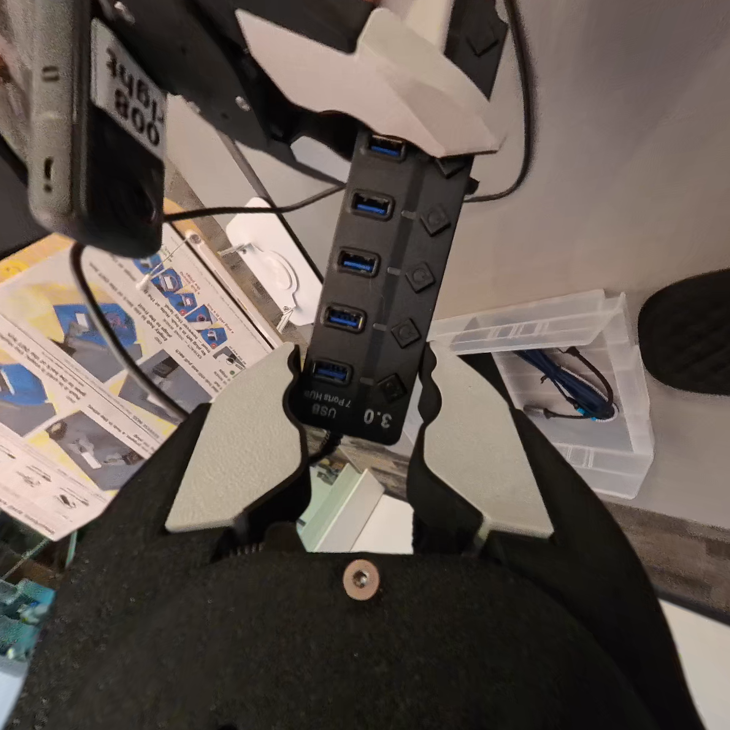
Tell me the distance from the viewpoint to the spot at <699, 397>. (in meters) The camera is 0.317 m from the spot at <699, 397>.
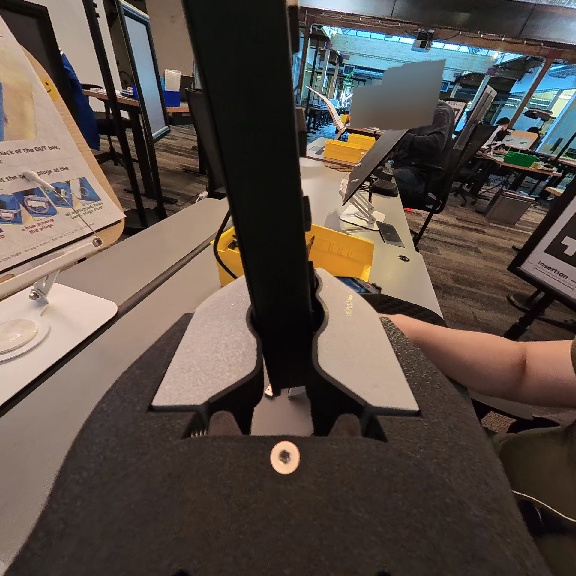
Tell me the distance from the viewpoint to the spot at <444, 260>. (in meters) The camera is 2.339 m from the spot at <444, 260>.
